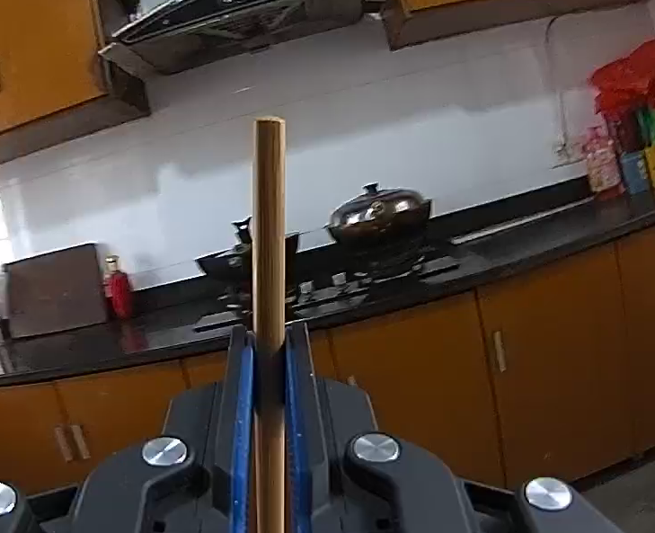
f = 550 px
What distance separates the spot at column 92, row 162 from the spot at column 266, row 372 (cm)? Somewhere around 198.8 cm.
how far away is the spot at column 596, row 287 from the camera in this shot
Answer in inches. I'd estimate 52.9 in.
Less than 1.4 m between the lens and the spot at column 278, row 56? No
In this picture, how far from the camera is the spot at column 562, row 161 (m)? Estimated at 1.860 m.
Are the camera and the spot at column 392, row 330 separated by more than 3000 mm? No
